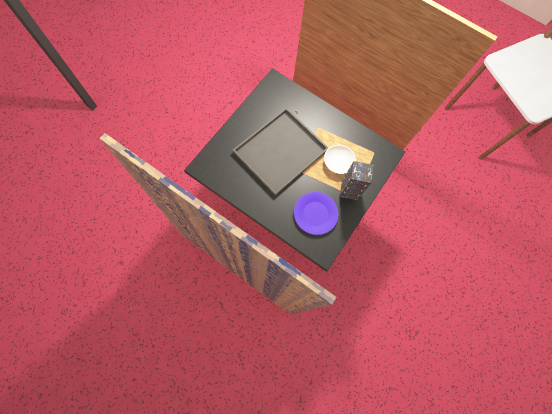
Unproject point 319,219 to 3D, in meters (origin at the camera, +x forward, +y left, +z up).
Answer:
(1.461, -0.171, -0.048)

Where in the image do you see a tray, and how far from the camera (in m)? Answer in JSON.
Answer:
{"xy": [280, 150], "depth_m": 1.542}

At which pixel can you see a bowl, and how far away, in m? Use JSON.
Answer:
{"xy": [339, 159], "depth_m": 1.543}

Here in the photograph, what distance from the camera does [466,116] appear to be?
92.47 inches

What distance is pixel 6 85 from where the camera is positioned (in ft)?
7.390

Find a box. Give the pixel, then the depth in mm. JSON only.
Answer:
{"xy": [356, 180], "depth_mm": 1314}

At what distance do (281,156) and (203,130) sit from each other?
2.858ft

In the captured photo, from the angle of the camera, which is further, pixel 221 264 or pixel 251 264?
pixel 221 264

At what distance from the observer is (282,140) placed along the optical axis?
1.557 meters

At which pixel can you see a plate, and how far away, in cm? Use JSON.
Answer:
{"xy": [316, 213], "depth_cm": 146.7}

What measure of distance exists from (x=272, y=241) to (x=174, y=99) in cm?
108.2

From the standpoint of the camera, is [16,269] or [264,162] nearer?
[264,162]

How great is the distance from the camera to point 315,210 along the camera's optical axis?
57.93 inches

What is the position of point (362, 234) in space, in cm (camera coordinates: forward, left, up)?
(207.8, -49.0, -15.8)

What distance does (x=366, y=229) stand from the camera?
2089mm

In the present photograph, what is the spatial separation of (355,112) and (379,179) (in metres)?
0.593

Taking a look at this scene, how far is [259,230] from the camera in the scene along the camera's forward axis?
2057mm

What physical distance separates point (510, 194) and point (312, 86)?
4.433ft

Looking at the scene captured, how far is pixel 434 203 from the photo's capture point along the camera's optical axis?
2158 millimetres

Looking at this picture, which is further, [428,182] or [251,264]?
[428,182]

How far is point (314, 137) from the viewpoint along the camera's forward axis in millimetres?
1552
